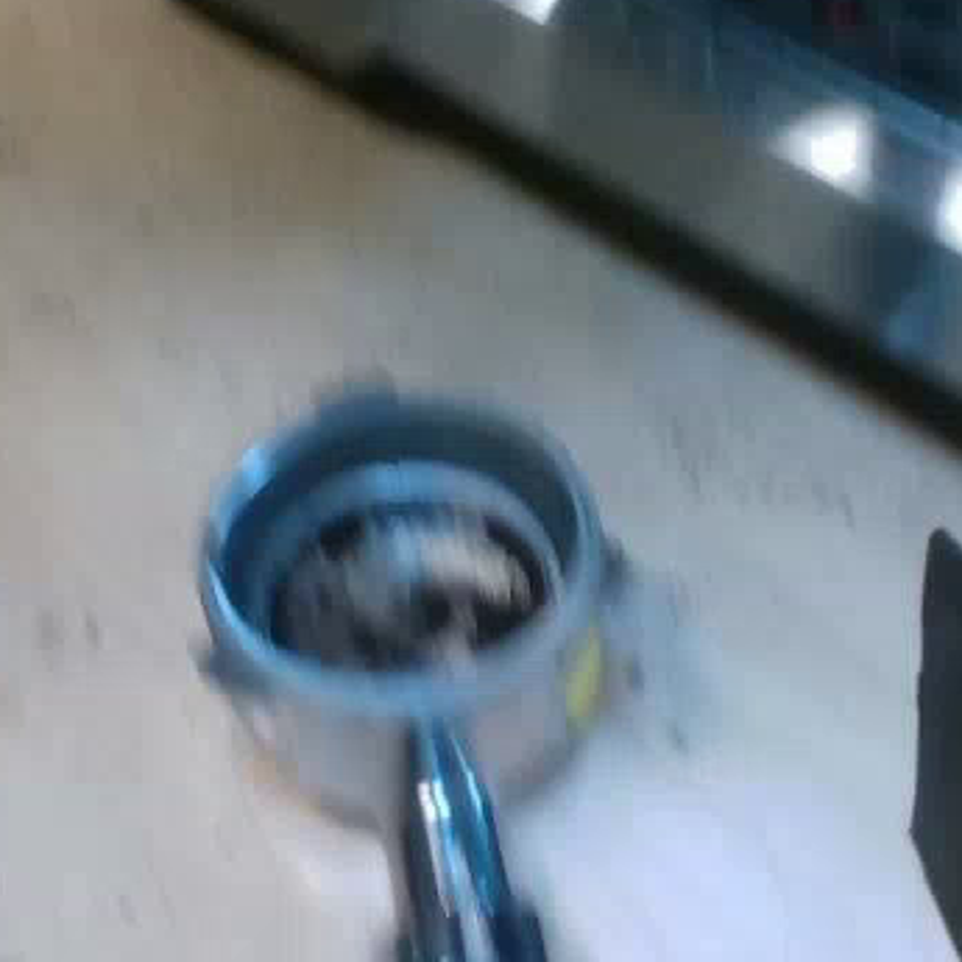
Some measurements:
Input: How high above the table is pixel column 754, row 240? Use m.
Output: 0.03 metres
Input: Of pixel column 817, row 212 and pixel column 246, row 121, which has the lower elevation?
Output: pixel column 246, row 121
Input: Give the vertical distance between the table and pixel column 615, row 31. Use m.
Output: 0.05 metres
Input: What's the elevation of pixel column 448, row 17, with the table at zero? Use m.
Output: 0.04 metres
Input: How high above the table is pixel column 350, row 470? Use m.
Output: 0.03 metres
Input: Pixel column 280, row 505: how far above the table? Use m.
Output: 0.03 metres
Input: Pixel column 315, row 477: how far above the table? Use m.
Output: 0.03 metres
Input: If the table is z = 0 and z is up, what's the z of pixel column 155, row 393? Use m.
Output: 0.00 metres
